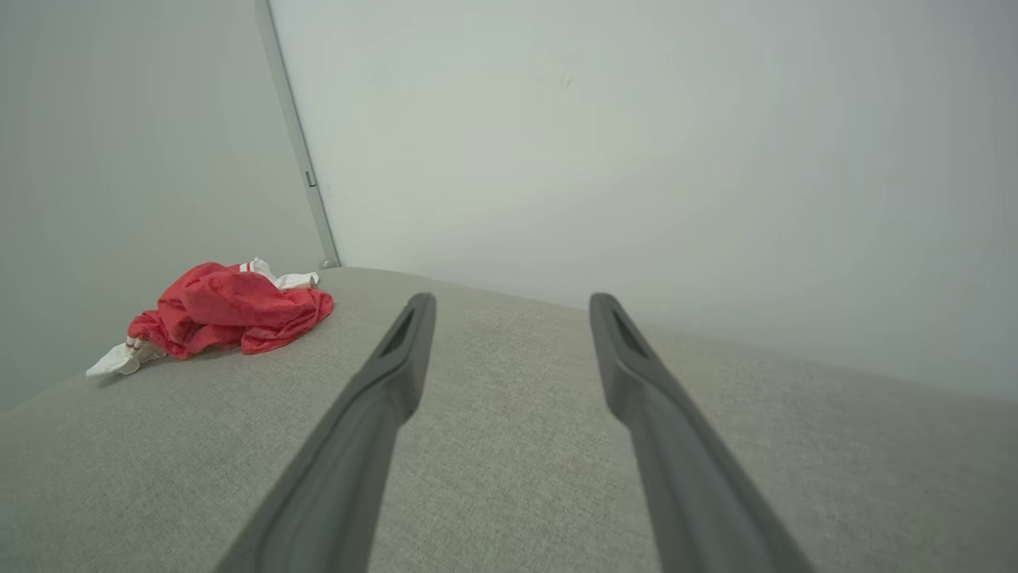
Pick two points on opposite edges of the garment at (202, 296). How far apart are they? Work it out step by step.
True size ≈ 8.6 cm
Endpoints: (198, 265), (211, 347)
Size in pixels = √((211 − 198)² + (347 − 265)²) = 83 px
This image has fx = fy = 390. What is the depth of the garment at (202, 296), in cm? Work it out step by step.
Distance from the camera = focal length × true size / size in pixels = 390 × 8.6 / 83 = 40.4 cm
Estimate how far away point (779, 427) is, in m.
0.266
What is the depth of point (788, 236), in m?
0.473
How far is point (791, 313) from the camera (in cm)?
50.3
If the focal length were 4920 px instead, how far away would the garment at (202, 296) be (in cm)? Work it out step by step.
Distance from the camera = focal length × true size / size in pixels = 4920 × 8.6 / 83 = 509.8 cm
